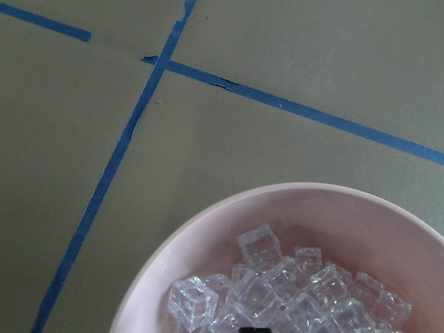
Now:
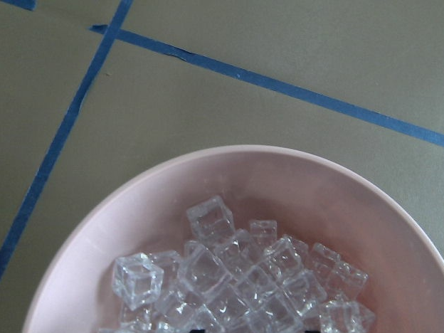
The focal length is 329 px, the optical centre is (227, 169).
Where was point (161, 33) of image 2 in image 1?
[207, 65]
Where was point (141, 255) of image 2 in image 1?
[195, 278]
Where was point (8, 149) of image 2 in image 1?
[66, 172]
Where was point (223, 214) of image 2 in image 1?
[274, 243]
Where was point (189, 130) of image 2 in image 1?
[234, 157]
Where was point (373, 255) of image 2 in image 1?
[419, 287]
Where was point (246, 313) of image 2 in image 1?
out of view
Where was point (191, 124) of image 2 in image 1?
[236, 152]
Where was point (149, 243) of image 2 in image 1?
[201, 267]
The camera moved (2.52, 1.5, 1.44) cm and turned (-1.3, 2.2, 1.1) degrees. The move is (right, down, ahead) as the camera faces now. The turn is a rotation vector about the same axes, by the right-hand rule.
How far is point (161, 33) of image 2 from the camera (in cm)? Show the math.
In image 1: (207, 65)
Lens distortion: small
Without the rotation = (207, 65) rotated by (1.3, -2.2, -1.1) degrees = (192, 57)
Parallax in x = 192 - 161 = 31 px
Pixels from centre = 192 - 227 = -35 px
Depth = (focal length * move right - pixels from centre * move ahead) / parallax = (329 * 2.52 - (-35) * 1.44) / 31 = (829.08 - (-50.4)) / 31 = 879.48 / 31 = 28.4 cm
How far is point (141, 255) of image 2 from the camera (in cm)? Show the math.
In image 1: (195, 278)
Lens distortion: small
Without the rotation = (195, 278) rotated by (1.3, -2.2, -1.1) degrees = (184, 271)
Parallax in x = 184 - 141 = 43 px
Pixels from centre = 184 - 227 = -43 px
Depth = (focal length * move right - pixels from centre * move ahead) / parallax = (329 * 2.52 - (-43) * 1.44) / 43 = (829.08 - (-61.92)) / 43 = 891 / 43 = 20.7 cm
